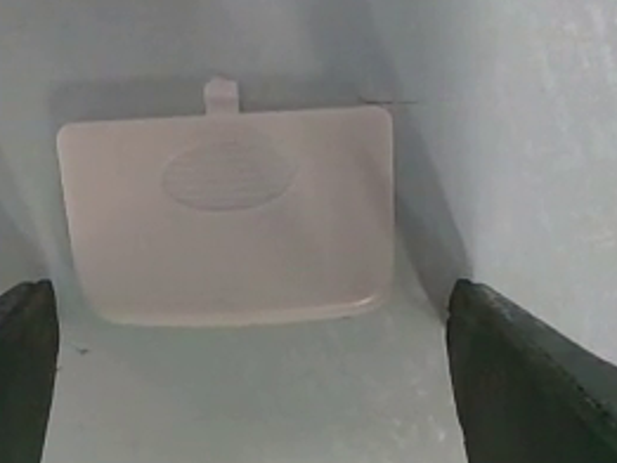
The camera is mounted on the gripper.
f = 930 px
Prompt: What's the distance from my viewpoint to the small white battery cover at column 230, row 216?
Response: The small white battery cover at column 230, row 216 is at a depth of 5.6 inches.

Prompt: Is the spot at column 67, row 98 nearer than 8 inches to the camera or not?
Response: yes

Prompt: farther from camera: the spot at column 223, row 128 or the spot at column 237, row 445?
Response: Ranking the spot at column 223, row 128 and the spot at column 237, row 445 by depth, the farther comes out as the spot at column 237, row 445.

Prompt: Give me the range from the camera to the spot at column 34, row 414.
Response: Measured from the camera, the spot at column 34, row 414 is 5.3 inches away.

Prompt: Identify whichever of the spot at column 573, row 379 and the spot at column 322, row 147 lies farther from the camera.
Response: Comparing how far the spot at column 573, row 379 and the spot at column 322, row 147 are from the camera, the farther is the spot at column 322, row 147.

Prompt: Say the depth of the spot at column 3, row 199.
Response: The camera is separated from the spot at column 3, row 199 by 5.6 inches.

